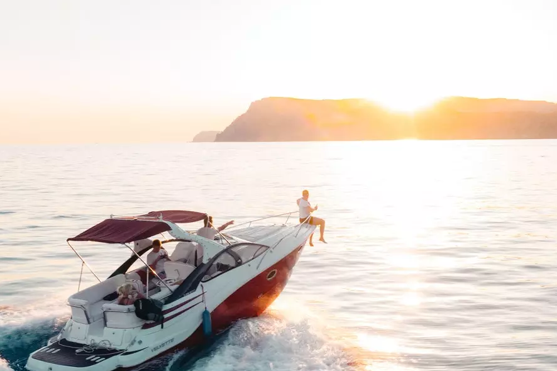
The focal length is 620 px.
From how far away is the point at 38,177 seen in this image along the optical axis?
77.0 meters

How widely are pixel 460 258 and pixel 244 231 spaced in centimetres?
1108

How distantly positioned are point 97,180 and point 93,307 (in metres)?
57.9

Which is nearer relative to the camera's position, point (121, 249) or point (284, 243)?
point (284, 243)

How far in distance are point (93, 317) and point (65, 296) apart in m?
6.00

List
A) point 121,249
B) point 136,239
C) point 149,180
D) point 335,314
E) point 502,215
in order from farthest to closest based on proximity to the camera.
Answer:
point 149,180 > point 502,215 > point 121,249 > point 335,314 > point 136,239

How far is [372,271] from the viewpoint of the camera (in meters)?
23.8

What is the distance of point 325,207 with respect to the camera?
152 ft

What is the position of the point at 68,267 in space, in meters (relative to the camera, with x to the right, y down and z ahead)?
(-8.25, 3.22, 24.17)

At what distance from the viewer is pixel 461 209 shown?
144ft

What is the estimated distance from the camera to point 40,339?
595 inches

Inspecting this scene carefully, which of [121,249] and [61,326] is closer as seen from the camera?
[61,326]

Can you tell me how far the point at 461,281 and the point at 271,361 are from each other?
10268mm

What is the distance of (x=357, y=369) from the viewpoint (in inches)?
522

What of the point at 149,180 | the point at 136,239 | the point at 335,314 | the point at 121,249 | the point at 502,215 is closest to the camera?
the point at 136,239

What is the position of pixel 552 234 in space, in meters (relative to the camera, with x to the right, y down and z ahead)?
(13.56, 2.45, 30.82)

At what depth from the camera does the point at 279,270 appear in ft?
58.3

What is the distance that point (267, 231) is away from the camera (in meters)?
19.2

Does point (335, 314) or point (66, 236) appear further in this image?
point (66, 236)

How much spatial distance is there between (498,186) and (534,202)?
55.0 feet

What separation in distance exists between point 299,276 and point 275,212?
16.9m

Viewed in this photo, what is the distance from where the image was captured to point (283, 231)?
63.2 feet

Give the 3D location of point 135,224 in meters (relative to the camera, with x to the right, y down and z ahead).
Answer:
(-3.57, 0.99, 15.42)
